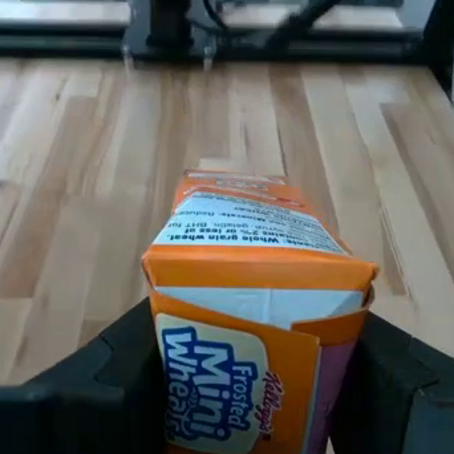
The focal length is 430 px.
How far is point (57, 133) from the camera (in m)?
0.490
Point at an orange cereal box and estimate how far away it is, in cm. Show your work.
Location: (259, 282)
Edges: (154, 315), (363, 317)
Span in the image = √((363 - 154)² + (317 - 315)²) = 209 px
True span ≈ 3.4 cm
Distance from the camera = focal length · true span / span in the image = 430 · 3.4 / 209 = 7.0 cm
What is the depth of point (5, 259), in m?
0.376
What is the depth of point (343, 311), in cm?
6.9
